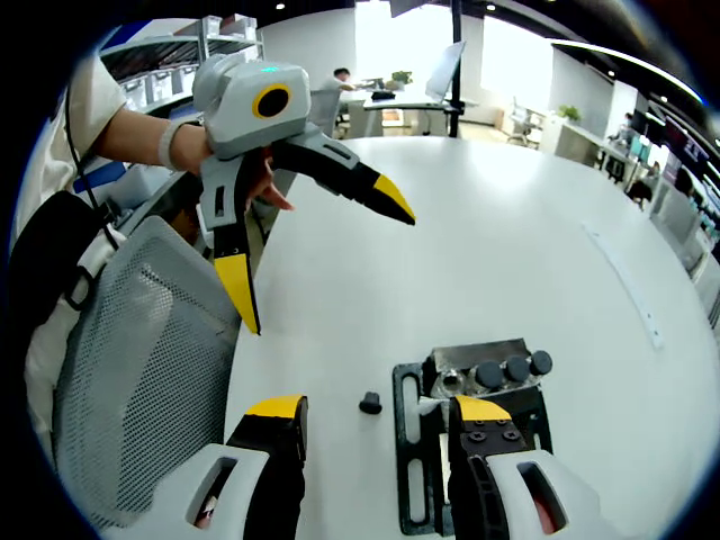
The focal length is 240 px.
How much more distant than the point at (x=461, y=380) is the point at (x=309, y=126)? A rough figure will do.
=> 3 cm
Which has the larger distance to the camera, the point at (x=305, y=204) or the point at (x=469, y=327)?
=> the point at (x=305, y=204)
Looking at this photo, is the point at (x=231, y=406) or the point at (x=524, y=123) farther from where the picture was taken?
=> the point at (x=524, y=123)
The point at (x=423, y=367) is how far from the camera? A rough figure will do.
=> 19 cm
